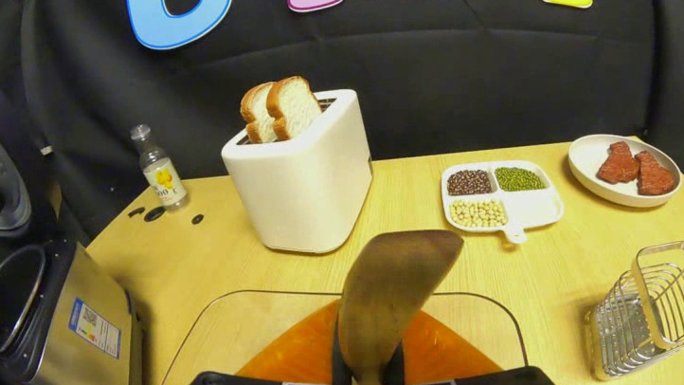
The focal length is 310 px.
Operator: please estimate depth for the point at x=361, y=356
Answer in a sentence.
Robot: Along the camera's viewing axis, the point at x=361, y=356 is 9.0 centimetres out.
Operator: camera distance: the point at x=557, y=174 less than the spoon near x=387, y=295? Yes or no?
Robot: No
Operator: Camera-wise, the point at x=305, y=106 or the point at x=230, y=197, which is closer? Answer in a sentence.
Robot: Of the point at x=305, y=106 and the point at x=230, y=197, nearest the camera position is the point at x=305, y=106.
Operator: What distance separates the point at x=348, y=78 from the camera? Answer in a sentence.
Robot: The point at x=348, y=78 sits 55.3 centimetres from the camera.
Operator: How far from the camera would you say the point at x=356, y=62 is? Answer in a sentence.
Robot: The range from the camera to the point at x=356, y=62 is 53.2 centimetres.
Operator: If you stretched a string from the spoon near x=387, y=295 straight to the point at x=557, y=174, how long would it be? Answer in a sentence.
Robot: Between the spoon near x=387, y=295 and the point at x=557, y=174, the distance is 45.0 centimetres.
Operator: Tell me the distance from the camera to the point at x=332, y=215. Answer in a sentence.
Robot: Looking through the camera, the point at x=332, y=215 is about 34.7 centimetres away.
